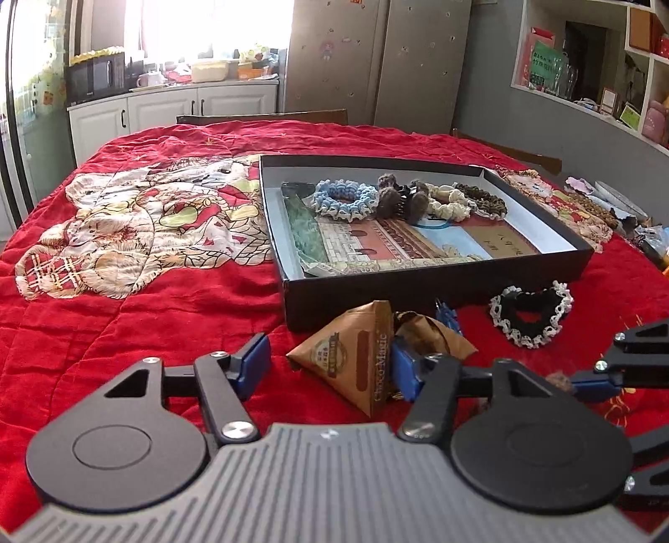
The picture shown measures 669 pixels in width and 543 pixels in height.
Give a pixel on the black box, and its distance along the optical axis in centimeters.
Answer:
(418,287), 18.8 centimeters

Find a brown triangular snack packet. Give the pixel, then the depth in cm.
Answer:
[356, 355], 13.8 cm

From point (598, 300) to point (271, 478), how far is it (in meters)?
0.352

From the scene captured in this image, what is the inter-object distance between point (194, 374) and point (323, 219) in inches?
8.31

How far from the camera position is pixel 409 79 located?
1.324 m

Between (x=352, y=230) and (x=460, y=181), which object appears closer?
(x=352, y=230)

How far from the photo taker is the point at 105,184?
1.090 feet

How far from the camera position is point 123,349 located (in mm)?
155

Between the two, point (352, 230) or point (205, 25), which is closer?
point (352, 230)

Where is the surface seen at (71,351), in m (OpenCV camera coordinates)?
(-0.167, 0.055, 0.143)

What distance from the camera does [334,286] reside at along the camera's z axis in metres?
0.168

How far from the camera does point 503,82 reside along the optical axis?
1148mm

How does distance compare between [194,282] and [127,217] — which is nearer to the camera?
[194,282]

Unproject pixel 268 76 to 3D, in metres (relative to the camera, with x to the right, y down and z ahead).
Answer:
(-0.367, -1.106, 1.557)

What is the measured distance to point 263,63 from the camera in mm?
1562

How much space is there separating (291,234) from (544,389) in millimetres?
221

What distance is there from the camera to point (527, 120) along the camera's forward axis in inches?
42.27

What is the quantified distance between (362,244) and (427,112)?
1506 millimetres

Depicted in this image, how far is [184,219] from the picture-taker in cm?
27.6
